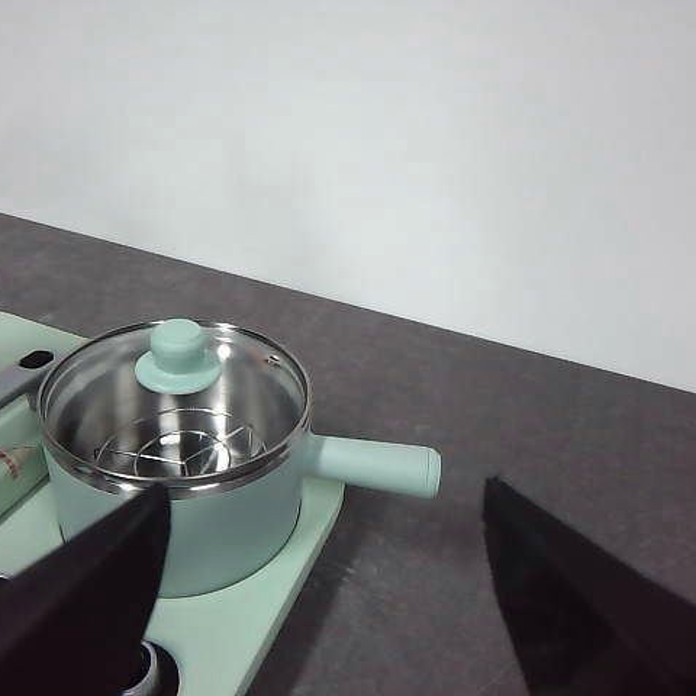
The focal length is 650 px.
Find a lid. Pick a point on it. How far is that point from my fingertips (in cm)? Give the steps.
Where the fingertips would meet: pixel (331, 502), depth ~ 12.3 cm
Lid: pixel (155, 421), depth ~ 43.5 cm
Ahead = object depth - fingertip depth = 43.5 - 12.3 = 31.2 cm
Right of the fingertips ~ -11.4 cm
Down from the fingertips ~ 2.1 cm
Total distance = sqrt(ahead**2 + right**2 + down**2) = sqrt(31.2**2 + (-11.4)**2 + 2.1**2) = 33.3 cm
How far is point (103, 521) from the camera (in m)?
0.104
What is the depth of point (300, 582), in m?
0.405
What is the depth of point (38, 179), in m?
0.907
